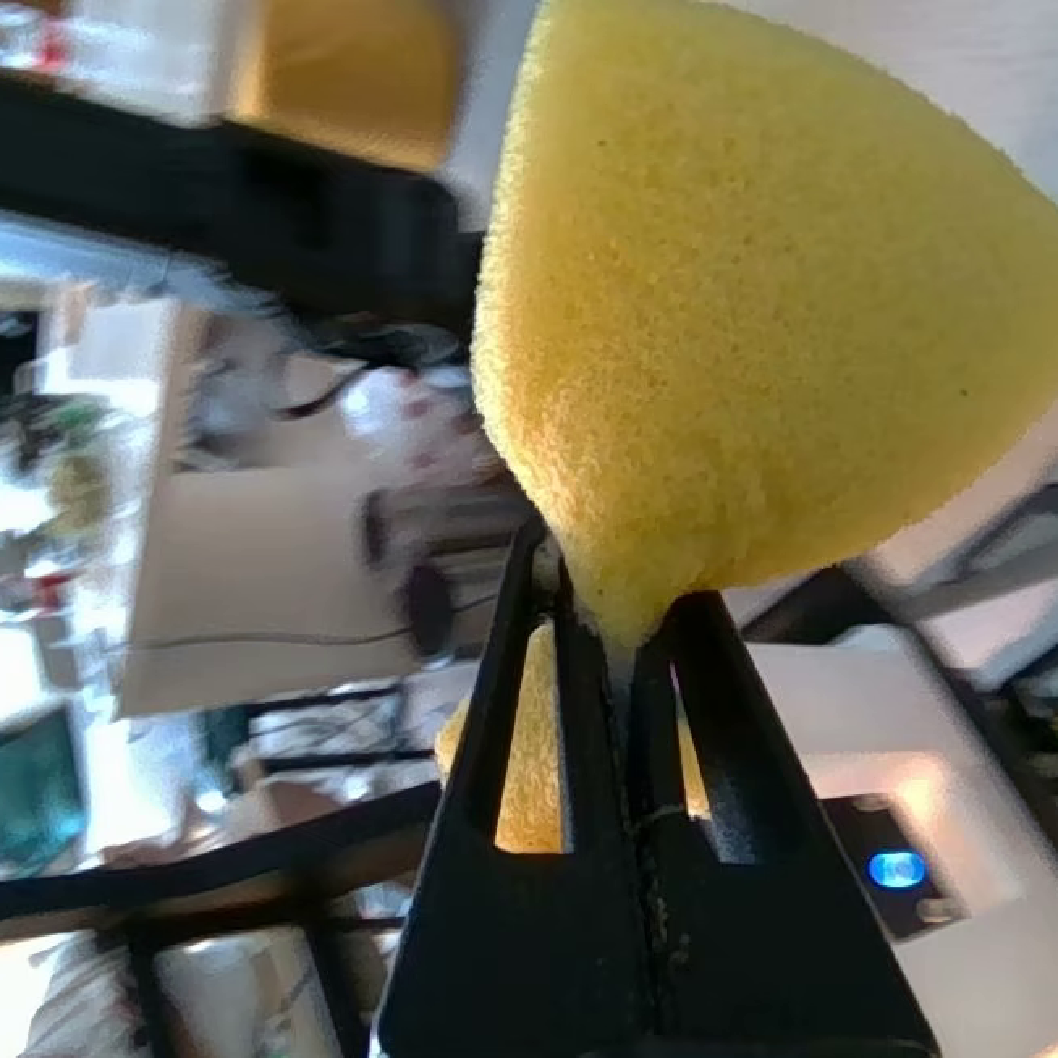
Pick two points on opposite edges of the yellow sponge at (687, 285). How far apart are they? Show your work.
True size ≈ 5.0 cm
Edges: (480, 403), (966, 128)
Size in the image = √((966 − 480)² + (403 − 128)²) = 558 px
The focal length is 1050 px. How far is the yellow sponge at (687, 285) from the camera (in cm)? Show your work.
Depth = focal length × true size ÷ size in the image = 1050 × 5.0 ÷ 558 = 9.4 cm
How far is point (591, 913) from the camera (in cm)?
7.6
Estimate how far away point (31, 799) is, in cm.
373.5
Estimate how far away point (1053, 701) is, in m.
1.067
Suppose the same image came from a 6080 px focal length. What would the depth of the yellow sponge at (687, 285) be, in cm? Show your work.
Depth = focal length × true size ÷ size in the image = 6080 × 5.0 ÷ 558 = 54.5 cm
